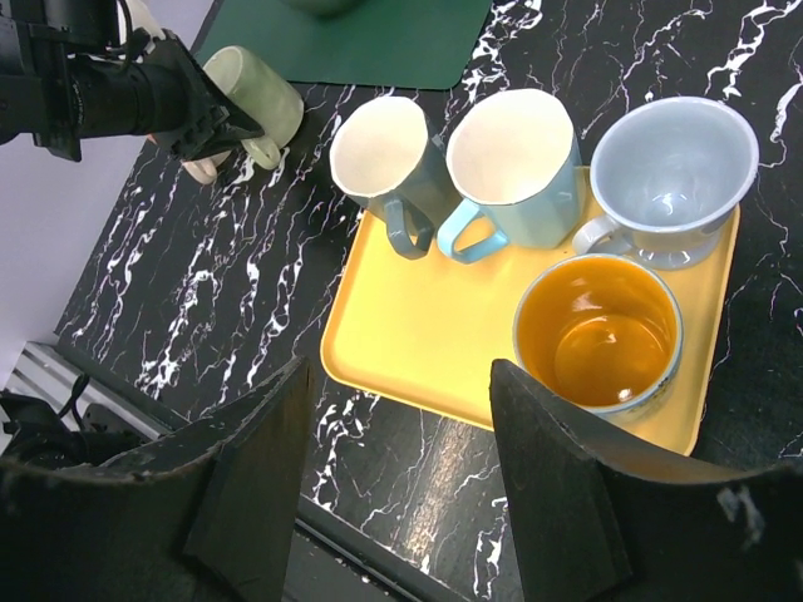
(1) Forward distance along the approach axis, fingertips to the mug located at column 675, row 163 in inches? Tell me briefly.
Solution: Approximately 7.7in.
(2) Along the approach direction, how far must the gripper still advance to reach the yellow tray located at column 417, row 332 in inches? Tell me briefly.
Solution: Still 6.9in.
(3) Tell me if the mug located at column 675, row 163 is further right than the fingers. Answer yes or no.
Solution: yes
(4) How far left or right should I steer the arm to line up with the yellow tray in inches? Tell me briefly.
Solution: Approximately 0.5in to the right.
